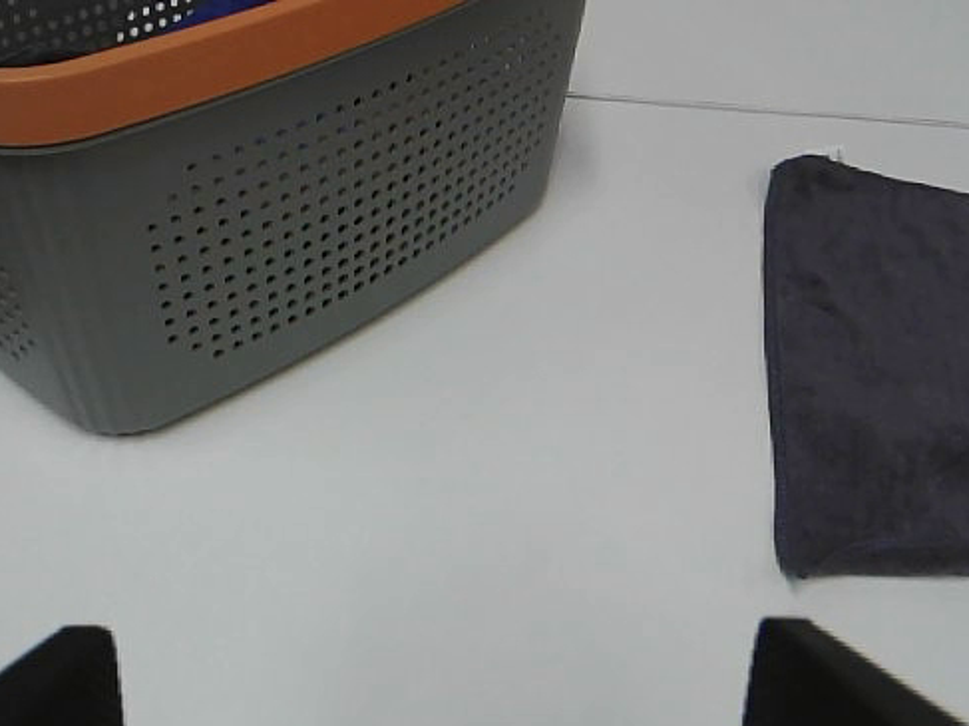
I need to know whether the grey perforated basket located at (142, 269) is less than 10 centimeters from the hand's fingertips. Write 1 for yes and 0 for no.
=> 0
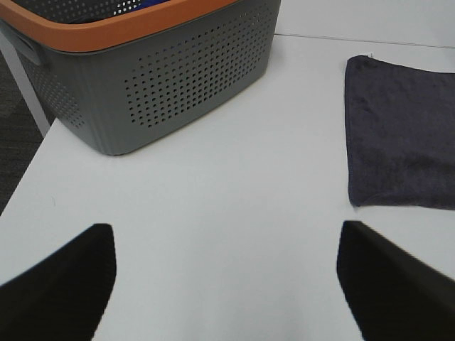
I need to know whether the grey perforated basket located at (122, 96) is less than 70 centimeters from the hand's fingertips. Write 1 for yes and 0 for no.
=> 1
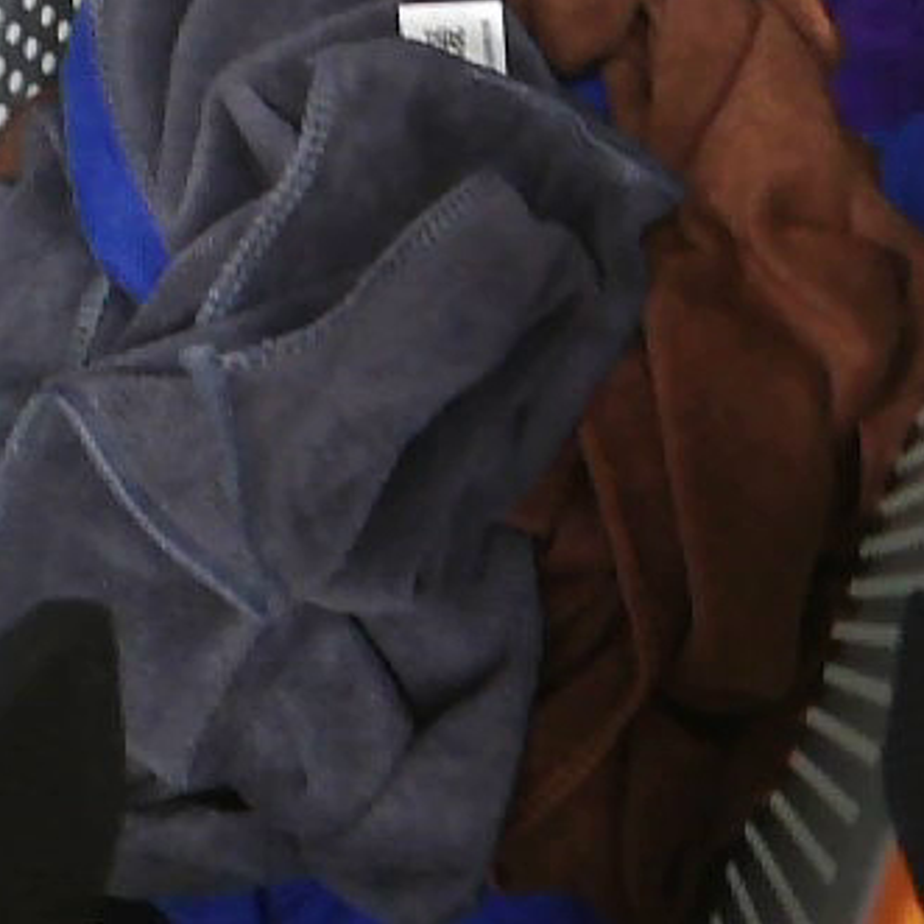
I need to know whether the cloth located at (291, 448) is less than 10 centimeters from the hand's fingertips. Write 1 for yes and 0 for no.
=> 0
